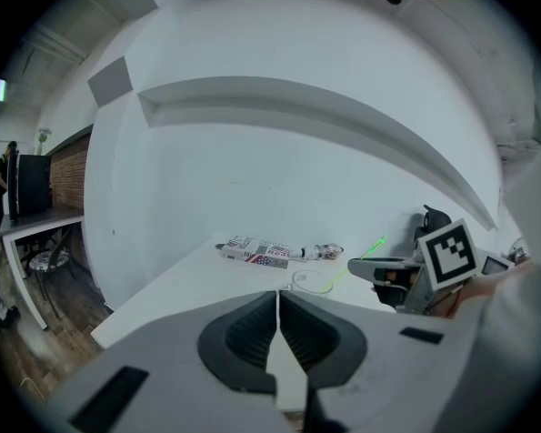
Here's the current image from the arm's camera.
How far back from the lens is the point at [157, 155]? Reply in plain English. -> The z-distance from the camera to the point at [157, 155] is 23.7 inches.
I want to know how far the point at [150, 190] is from the camera. Reply in plain English. -> From where the picture was taken, the point at [150, 190] is about 24.7 inches away.
How far is the point at [385, 296] located from the point at [196, 236]? Reply in plain English. -> The distance separating the point at [385, 296] and the point at [196, 236] is roughly 30.2 inches.
What's the camera depth reading for the point at [196, 236]? Reply in plain English. -> The distance from the camera to the point at [196, 236] comes out to 26.2 inches.
the point at [255, 160] or the point at [378, 277] nearer to camera
Reply in plain English. -> Looking at the point at [255, 160] and the point at [378, 277], what sits nearer the lens is the point at [378, 277].
Distance of the point at [195, 201] from the lens? Reply in plain English. -> Relative to the camera, the point at [195, 201] sits at a depth of 25.2 inches.
What's the depth to the point at [385, 296]? Reply in plain English. -> The point at [385, 296] has a depth from the camera of 6.7 inches.
How far does the point at [255, 160] sit from the point at [195, 201]? Reply in plain English. -> The real-world distance between the point at [195, 201] and the point at [255, 160] is approximately 13.9 inches.
